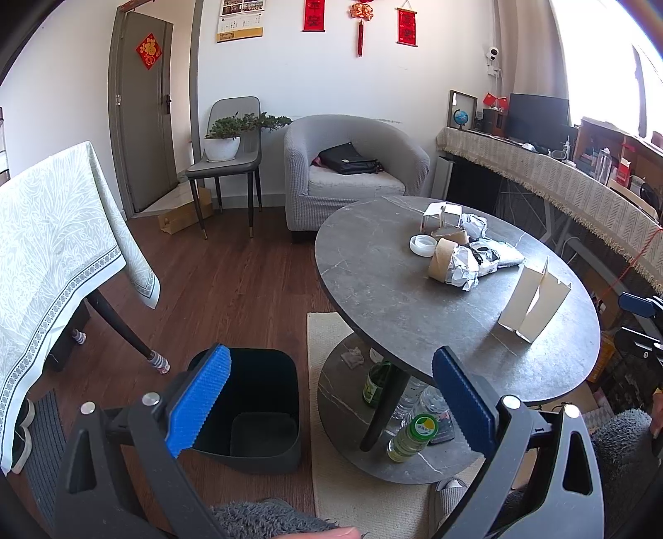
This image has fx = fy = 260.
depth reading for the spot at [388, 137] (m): 1.263
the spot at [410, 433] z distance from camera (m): 0.342
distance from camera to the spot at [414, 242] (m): 0.335
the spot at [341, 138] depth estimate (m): 1.425
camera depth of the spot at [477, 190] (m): 1.485
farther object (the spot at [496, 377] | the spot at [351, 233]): spot at [351, 233]
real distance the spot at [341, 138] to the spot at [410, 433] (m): 1.550
